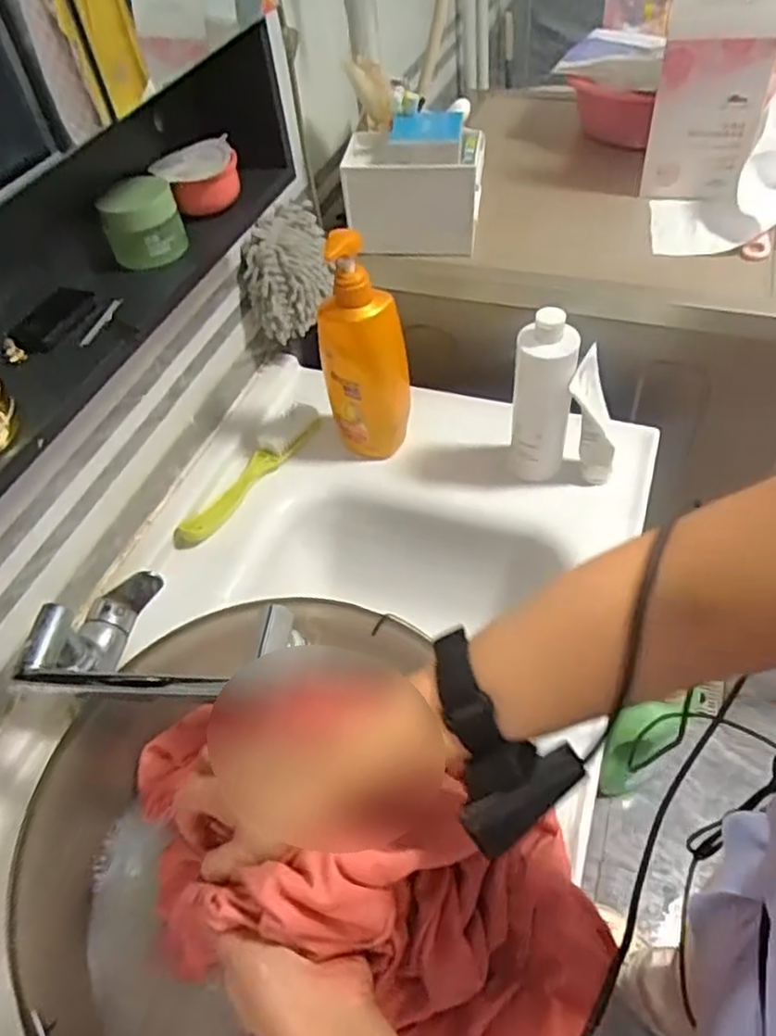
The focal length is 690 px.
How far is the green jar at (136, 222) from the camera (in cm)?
57.8
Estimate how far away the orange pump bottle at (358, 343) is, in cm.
72.9
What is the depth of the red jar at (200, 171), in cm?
61.6
